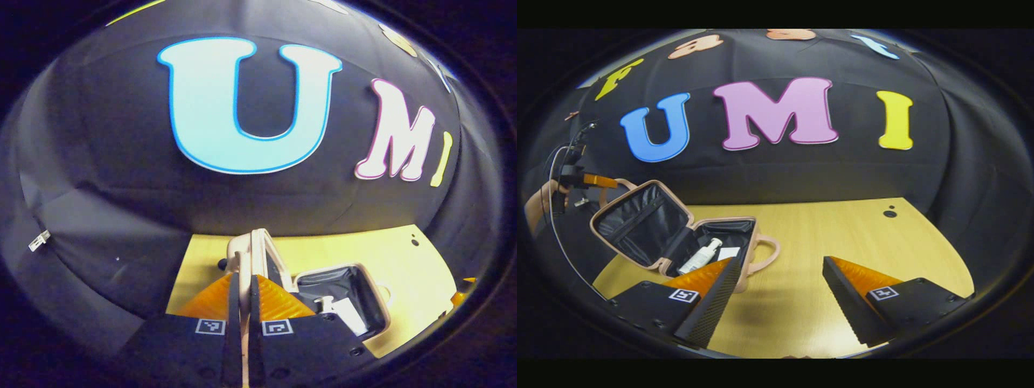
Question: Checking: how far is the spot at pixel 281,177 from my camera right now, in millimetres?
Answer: Around 365 millimeters.

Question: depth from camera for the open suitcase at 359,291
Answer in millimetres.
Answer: Around 382 millimeters.

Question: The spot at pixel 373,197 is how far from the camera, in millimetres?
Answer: Around 456 millimeters.

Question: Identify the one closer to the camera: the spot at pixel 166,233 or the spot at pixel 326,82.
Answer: The spot at pixel 326,82.

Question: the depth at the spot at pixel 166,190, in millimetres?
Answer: Around 349 millimeters.

